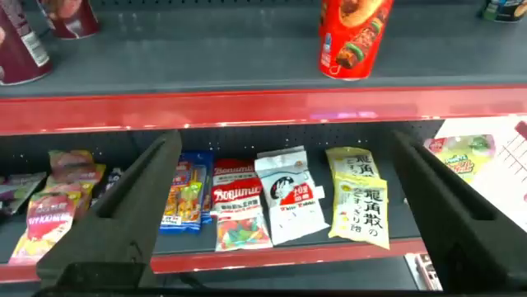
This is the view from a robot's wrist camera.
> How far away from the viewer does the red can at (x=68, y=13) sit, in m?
about 0.392m
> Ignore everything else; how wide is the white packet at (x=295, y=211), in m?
about 0.122m
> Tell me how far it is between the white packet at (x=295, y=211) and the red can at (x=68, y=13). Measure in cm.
about 55.1cm
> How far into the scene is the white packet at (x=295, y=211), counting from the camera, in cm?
about 63.7cm
